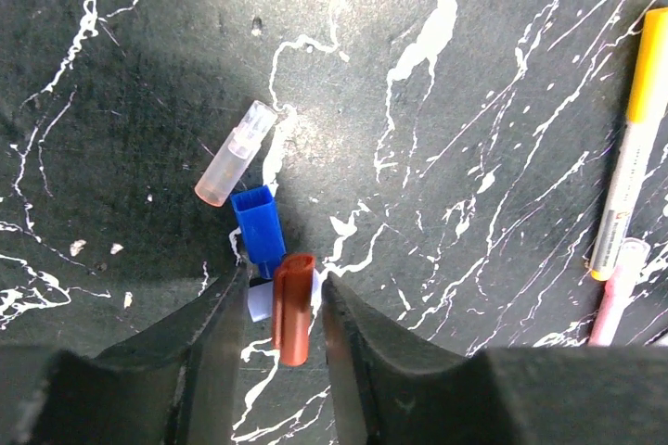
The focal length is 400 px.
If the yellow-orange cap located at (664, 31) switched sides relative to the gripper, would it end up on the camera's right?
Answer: no
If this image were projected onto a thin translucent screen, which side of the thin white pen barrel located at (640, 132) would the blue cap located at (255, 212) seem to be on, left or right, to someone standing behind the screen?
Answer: right
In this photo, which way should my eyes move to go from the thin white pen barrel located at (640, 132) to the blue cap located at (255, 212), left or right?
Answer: left
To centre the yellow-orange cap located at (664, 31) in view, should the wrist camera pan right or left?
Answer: right
